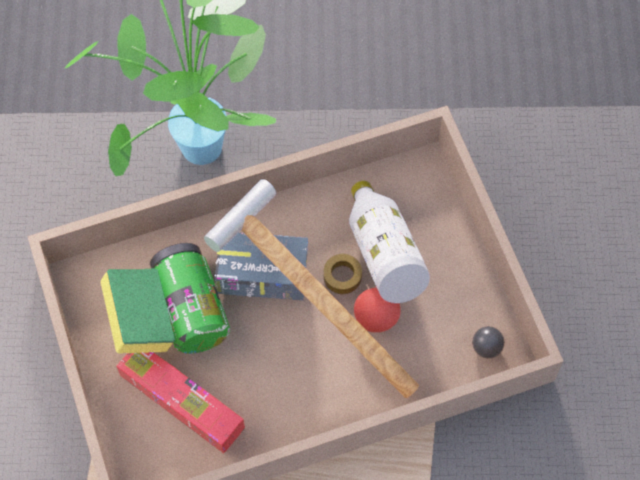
Q: Give me the depth of the jar located at <191, 298>. Use a full sentence.
A: From the look of it, the jar located at <191, 298> is 1.79 m from the camera.
Q: I need to know: is the box located at <257, 269> over 0.7 m from the camera? Write 1 for yes and 0 for no.
A: 1
Q: What's the depth of the spot at pixel <201, 199> in this frame? Use a full sentence.
A: The spot at pixel <201, 199> appears at a camera distance of 1.89 m.
Q: How far into the scene is the spot at pixel <459, 257>, counting from the camera? Use a full sentence.
A: The estimated depth of the spot at pixel <459, 257> from the camera is 1.90 m.
